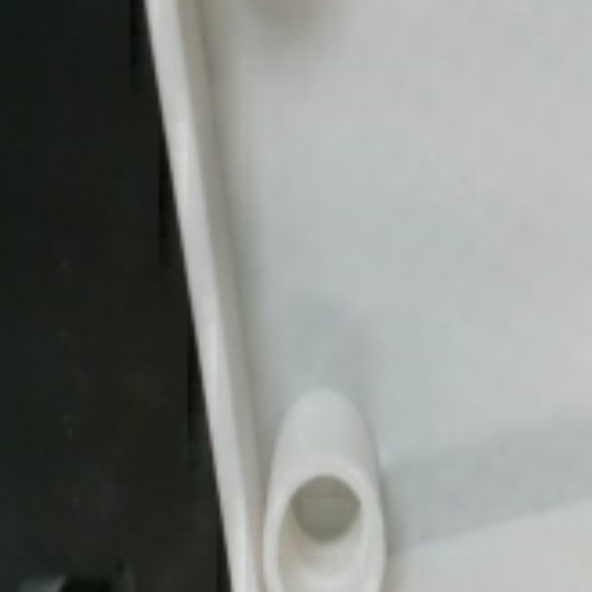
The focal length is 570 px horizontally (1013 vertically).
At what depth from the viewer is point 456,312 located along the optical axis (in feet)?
0.555

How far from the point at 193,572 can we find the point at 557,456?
118mm

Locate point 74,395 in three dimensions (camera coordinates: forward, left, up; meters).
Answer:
(0.178, 0.067, -0.017)

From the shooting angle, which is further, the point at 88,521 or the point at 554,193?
the point at 88,521

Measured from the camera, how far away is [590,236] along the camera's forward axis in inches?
6.47

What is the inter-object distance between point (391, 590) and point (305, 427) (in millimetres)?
40

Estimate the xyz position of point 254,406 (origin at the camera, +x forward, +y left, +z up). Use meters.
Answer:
(0.175, 0.013, -0.019)

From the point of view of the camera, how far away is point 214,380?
144mm

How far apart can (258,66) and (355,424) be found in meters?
0.064

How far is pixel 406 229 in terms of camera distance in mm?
166

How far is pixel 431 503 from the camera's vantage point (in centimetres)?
17.8

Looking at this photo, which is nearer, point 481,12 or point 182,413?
point 481,12

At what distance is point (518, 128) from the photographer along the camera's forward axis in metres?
0.161

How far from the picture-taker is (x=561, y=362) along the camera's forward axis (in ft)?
0.559

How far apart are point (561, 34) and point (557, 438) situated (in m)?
0.069

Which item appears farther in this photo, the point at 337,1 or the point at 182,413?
the point at 182,413

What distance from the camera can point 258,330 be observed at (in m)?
0.172

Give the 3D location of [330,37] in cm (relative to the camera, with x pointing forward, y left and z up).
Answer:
(15.8, -1.0, 4.0)

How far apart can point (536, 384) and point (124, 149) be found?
0.422 ft

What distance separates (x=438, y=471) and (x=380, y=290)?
38 millimetres

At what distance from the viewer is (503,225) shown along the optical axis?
0.541 feet
